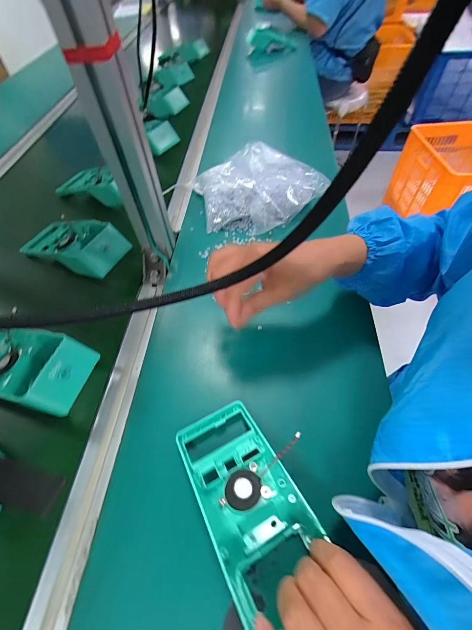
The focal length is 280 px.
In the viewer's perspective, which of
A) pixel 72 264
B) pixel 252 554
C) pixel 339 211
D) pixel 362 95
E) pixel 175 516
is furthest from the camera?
pixel 362 95

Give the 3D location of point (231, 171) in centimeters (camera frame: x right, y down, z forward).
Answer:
(-0.8, -26.8, 53.3)

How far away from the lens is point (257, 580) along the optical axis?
0.24 m

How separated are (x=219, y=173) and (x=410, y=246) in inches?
14.30

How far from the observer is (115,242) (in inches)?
17.53

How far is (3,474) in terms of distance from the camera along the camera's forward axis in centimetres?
16.9

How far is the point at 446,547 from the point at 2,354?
18.22 inches

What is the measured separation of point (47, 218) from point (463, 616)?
1.47 meters

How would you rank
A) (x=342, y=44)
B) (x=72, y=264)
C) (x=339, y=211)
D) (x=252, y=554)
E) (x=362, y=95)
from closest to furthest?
(x=252, y=554)
(x=72, y=264)
(x=339, y=211)
(x=342, y=44)
(x=362, y=95)

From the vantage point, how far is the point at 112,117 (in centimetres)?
28.7

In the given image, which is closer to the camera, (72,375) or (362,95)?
(72,375)

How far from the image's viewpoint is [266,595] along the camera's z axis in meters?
0.24

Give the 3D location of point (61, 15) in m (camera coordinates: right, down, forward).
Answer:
(-0.140, -0.240, 0.228)

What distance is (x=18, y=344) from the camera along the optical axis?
363 mm

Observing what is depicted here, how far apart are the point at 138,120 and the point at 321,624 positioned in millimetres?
451

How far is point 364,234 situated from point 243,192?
0.25 m

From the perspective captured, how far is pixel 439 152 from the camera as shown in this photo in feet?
5.00

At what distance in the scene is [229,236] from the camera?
1.610ft

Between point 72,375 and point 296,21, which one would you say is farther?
point 296,21

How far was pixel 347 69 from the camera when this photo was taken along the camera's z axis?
4.441 feet

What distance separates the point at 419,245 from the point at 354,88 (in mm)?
1686

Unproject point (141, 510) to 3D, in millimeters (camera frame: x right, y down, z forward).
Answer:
(-96, 200, 290)

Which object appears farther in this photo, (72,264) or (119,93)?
(72,264)
